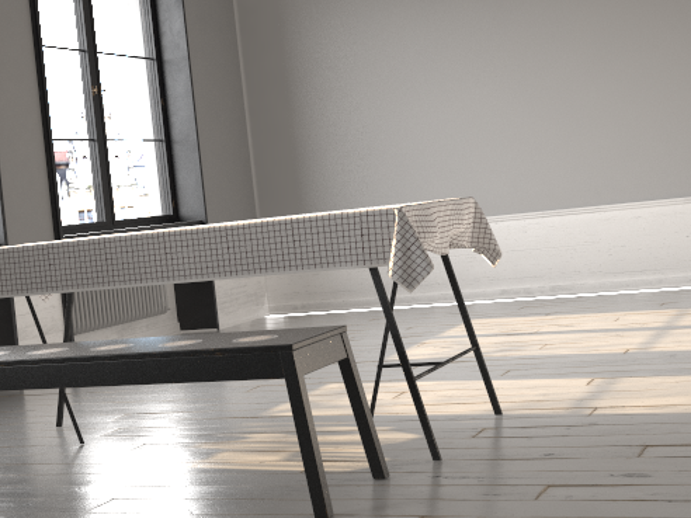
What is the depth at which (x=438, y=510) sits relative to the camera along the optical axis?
3.26 metres

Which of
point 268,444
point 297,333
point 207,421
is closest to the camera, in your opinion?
point 297,333

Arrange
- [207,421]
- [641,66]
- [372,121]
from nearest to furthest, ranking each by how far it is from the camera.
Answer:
[207,421] < [641,66] < [372,121]

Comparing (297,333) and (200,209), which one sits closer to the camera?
(297,333)

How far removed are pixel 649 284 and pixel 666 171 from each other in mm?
767

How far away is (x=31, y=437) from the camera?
5.04m

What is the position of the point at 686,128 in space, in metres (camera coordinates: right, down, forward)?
(2.27, -0.88, 8.42)

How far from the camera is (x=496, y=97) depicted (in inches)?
350

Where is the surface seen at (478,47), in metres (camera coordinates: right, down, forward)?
(0.95, -1.52, 8.89)

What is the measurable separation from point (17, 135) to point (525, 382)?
3339 millimetres

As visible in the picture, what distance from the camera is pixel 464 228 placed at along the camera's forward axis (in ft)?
14.5

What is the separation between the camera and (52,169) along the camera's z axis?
23.4 feet

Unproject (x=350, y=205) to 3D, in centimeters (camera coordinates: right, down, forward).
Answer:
(3, -40, 937)

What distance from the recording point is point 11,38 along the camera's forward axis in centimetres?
692

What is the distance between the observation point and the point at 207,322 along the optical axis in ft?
29.1

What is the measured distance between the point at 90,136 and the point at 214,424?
3.61m

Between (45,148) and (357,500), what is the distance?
4.30 meters

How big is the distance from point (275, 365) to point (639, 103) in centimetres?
577

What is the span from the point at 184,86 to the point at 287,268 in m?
5.11

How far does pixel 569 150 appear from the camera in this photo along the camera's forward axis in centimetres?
872

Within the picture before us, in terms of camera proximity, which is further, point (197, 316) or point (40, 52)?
point (197, 316)

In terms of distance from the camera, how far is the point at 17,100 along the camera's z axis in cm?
693
